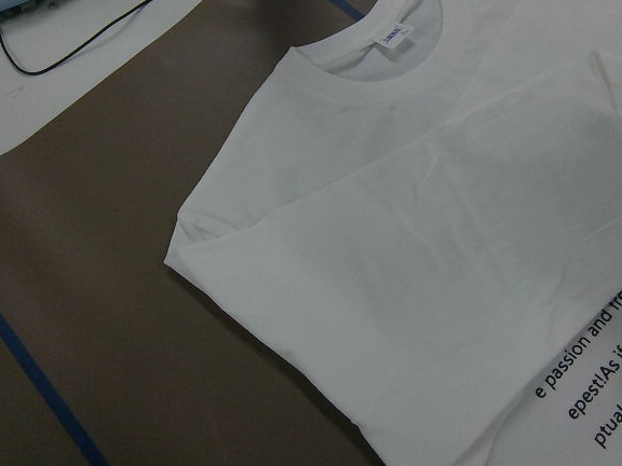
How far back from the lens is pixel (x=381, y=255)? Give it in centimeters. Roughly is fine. About 38 centimeters
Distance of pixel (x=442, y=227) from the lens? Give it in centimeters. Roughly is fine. About 38 centimeters
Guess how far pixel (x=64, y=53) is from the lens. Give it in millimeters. About 619 millimeters
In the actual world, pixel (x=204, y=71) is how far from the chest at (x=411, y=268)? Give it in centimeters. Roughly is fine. About 26 centimeters
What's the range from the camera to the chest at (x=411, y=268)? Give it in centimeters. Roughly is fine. About 37 centimeters
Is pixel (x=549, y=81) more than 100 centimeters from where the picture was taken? No
